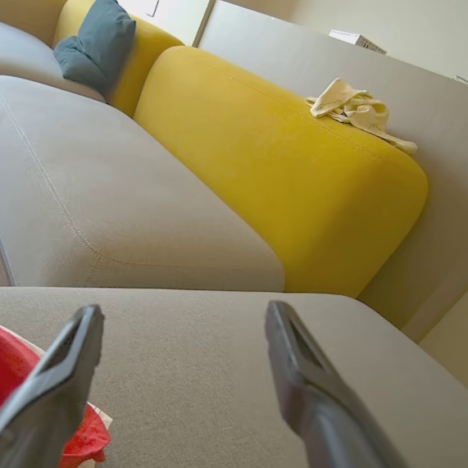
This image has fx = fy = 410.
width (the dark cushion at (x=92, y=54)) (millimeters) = 338
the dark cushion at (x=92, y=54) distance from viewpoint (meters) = 1.666
